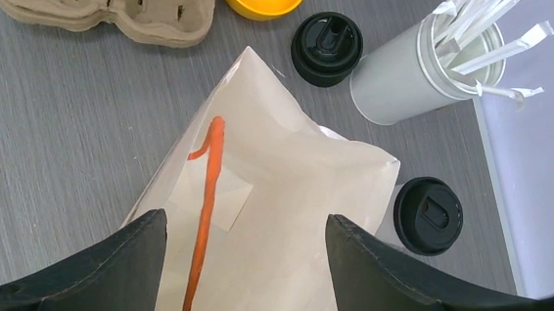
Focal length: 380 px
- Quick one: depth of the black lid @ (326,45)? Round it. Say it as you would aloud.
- Forty-eight centimetres
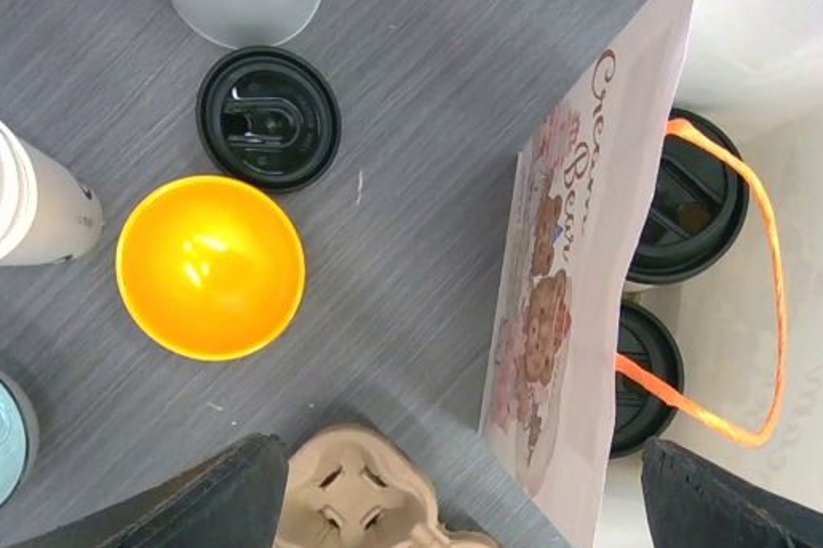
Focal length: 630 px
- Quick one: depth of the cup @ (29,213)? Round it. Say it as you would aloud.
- Thirty-two centimetres
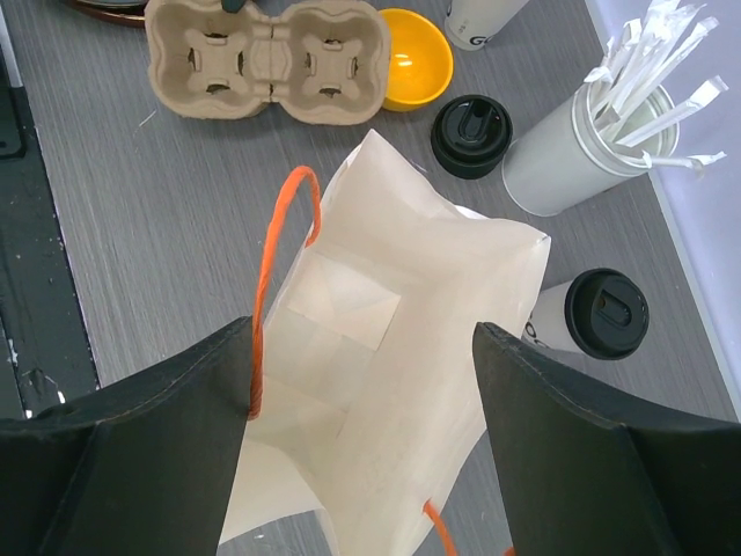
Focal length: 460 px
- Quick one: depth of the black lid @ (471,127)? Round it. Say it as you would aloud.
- Fifty-one centimetres
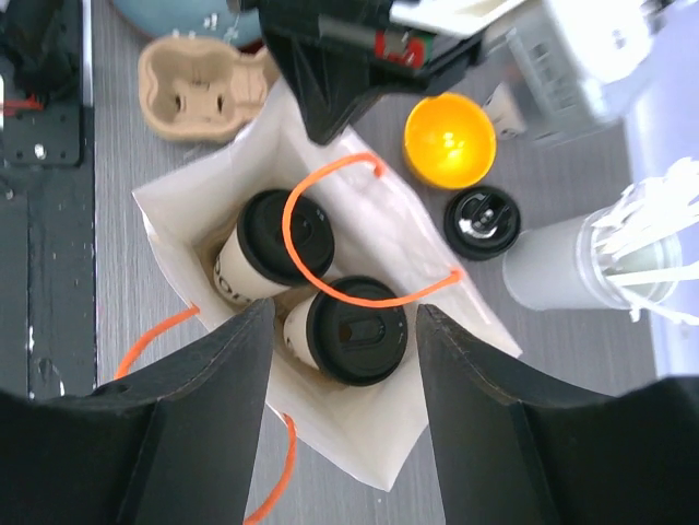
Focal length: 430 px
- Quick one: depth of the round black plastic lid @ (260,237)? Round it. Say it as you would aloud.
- Thirty-three centimetres
